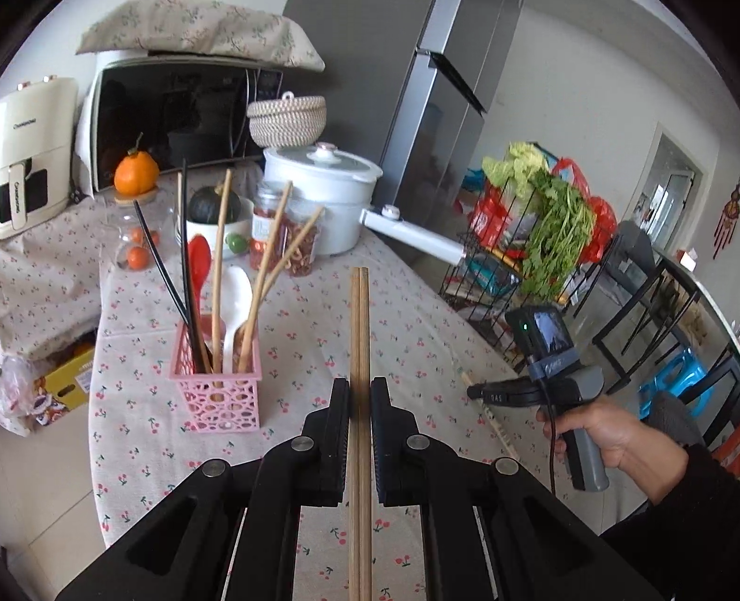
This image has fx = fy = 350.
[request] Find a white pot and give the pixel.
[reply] (318, 194)
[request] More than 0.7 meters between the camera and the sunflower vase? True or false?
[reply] I'd need a view that shows the sunflower vase, and this one doesn't.
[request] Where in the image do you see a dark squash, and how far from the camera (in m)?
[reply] (215, 208), 0.423 meters
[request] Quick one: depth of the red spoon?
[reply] 0.207 meters
